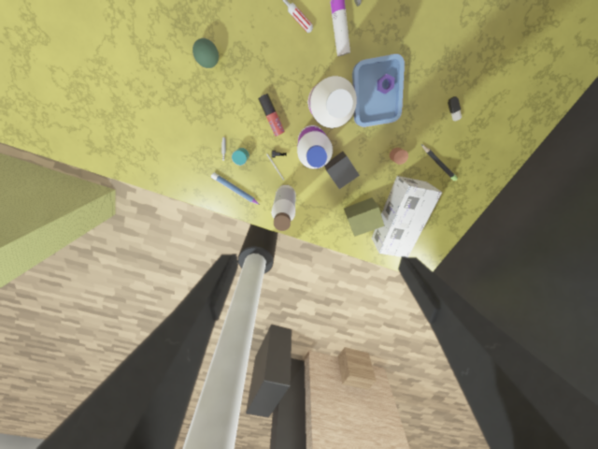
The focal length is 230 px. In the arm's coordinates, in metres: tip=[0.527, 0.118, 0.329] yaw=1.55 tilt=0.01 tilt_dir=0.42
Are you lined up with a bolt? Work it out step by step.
Bolt: pixel (277, 153)
Spot straight below the gripper: (305, 149)
Offset right in the picture ≈ -0.050 m
Offset up in the picture ≈ -0.031 m
Picture right, in the arm's axes = (cos(yaw), sin(yaw)) = (cos(1.55), sin(1.55)) = (0.021, 1.000)
Picture up, in the arm's axes = (-sin(yaw), cos(yaw)) = (-1.000, 0.021)
Move = offset right · picture right + offset up · picture up = -0.050 · (0.021, 1.000) + (-0.031) · (-1.000, 0.021) = (0.030, -0.051) m
Target = tip + move = (0.527, 0.118) + (0.030, -0.051) = (0.557, 0.067) m
Length of the move = √(0.030² + (-0.051)²) = 0.059 m
Lined up (within 0.02 m)? 0.059 ≥ 0.02, so no
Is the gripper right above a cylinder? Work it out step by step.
Cylinder: pixel (240, 156)
Spot straight below the gripper: (305, 149)
Offset right in the picture ≈ -0.120 m
Offset up in the picture ≈ -0.034 m
Picture right, in the arm's axes = (cos(yaw), sin(yaw)) = (cos(1.55), sin(1.55)) = (0.021, 1.000)
Picture up, in the arm's axes = (-sin(yaw), cos(yaw)) = (-1.000, 0.021)
Move = offset right · picture right + offset up · picture up = -0.120 · (0.021, 1.000) + (-0.034) · (-1.000, 0.021) = (0.031, -0.121) m
Target = tip + move = (0.527, 0.118) + (0.031, -0.121) = (0.558, -0.003) m
Length of the move = √(0.031² + (-0.121)²) = 0.125 m
Lined up (within 0.02 m)? 0.125 ≥ 0.02, so no
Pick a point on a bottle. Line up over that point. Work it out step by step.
Bottle: pixel (315, 152)
Spot straight below the gripper: (305, 149)
Offset right in the picture ≈ 0.014 m
Offset up in the picture ≈ 0.001 m
Picture right, in the arm's axes = (cos(yaw), sin(yaw)) = (cos(1.55), sin(1.55)) = (0.021, 1.000)
Picture up, in the arm's axes = (-sin(yaw), cos(yaw)) = (-1.000, 0.021)
Move = offset right · picture right + offset up · picture up = 0.014 · (0.021, 1.000) + 0.001 · (-1.000, 0.021) = (-0.001, 0.014) m
Target = tip + move = (0.527, 0.118) + (-0.001, 0.014) = (0.526, 0.132) m
Length of the move = √((-0.001)² + 0.014²) = 0.014 m
Lined up before the move (within 0.02 m)? 0.014 < 0.02, so yes
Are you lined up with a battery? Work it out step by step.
Battery: pixel (271, 114)
Spot straight below the gripper: (305, 149)
Offset right in the picture ≈ -0.060 m
Offset up in the picture ≈ 0.040 m
Picture right, in the arm's axes = (cos(yaw), sin(yaw)) = (cos(1.55), sin(1.55)) = (0.021, 1.000)
Picture up, in the arm's axes = (-sin(yaw), cos(yaw)) = (-1.000, 0.021)
Move = offset right · picture right + offset up · picture up = -0.060 · (0.021, 1.000) + 0.040 · (-1.000, 0.021) = (-0.041, -0.059) m
Target = tip + move = (0.527, 0.118) + (-0.041, -0.059) = (0.486, 0.059) m
Length of the move = √((-0.041)² + (-0.059)²) = 0.072 m
Lined up (within 0.02 m)? 0.072 ≥ 0.02, so no
